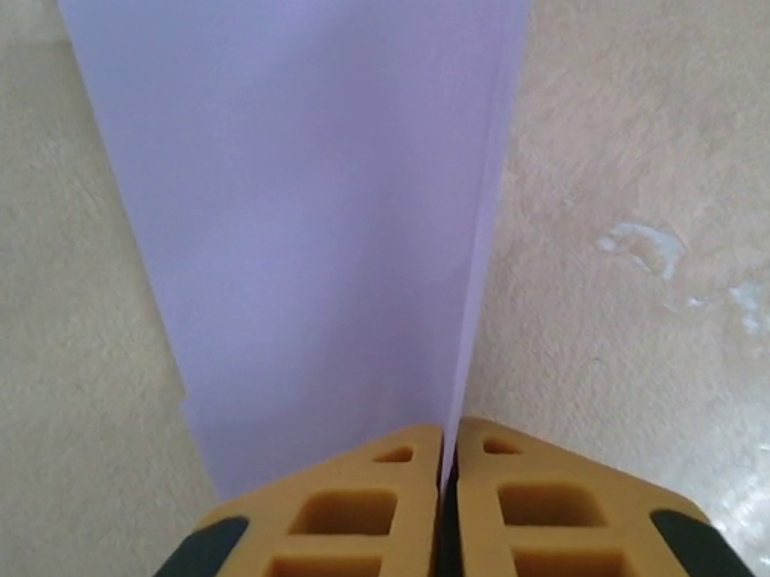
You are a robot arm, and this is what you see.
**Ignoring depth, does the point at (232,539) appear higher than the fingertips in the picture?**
no

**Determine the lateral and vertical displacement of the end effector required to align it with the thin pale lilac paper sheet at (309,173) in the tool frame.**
0.023 m to the left and 0.036 m up

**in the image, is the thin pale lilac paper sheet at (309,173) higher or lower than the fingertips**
higher

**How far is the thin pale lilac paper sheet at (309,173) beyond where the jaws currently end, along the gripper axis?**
0.026 m

